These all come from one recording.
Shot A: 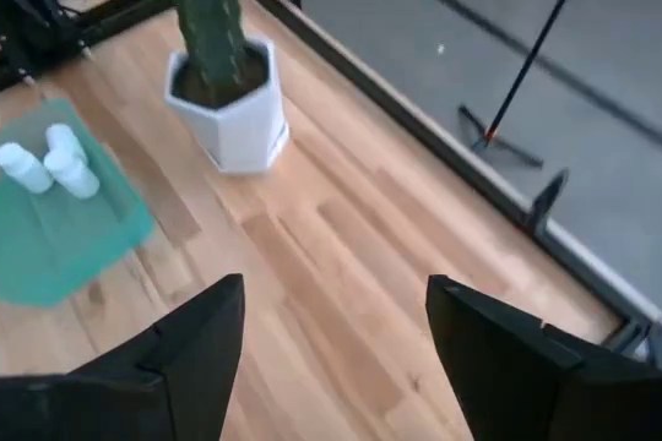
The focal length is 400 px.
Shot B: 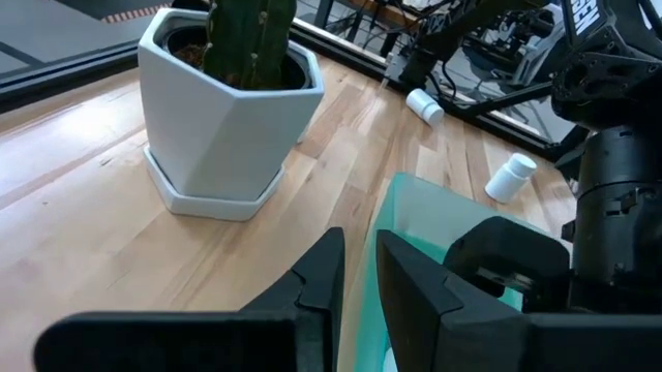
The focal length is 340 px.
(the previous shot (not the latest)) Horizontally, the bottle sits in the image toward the left.
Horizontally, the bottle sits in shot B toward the right.
